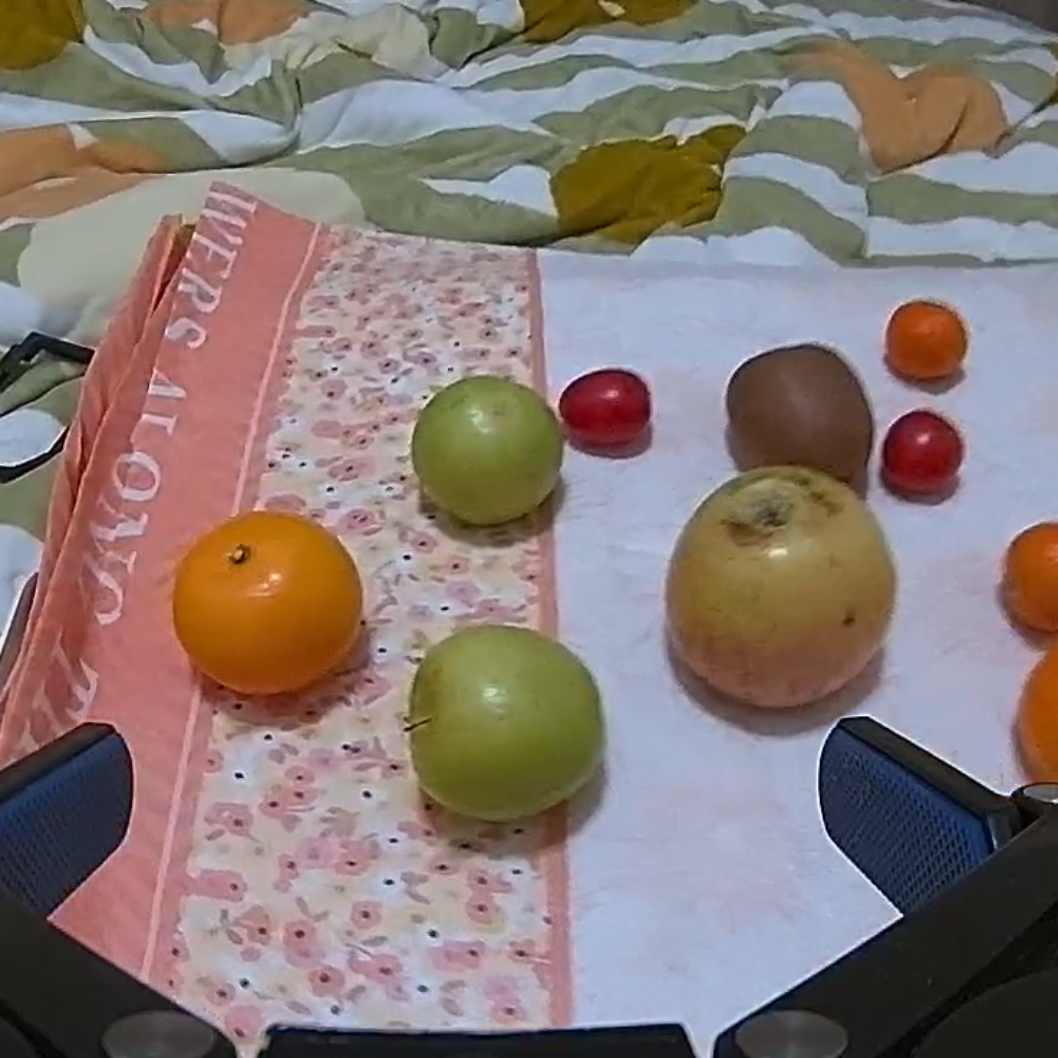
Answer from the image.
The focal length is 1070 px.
(1) Please work out how wide the green fruit @ <503, 702> is.
Options: 5.2cm | 11.1cm | 23.6cm
Solution: 5.2cm
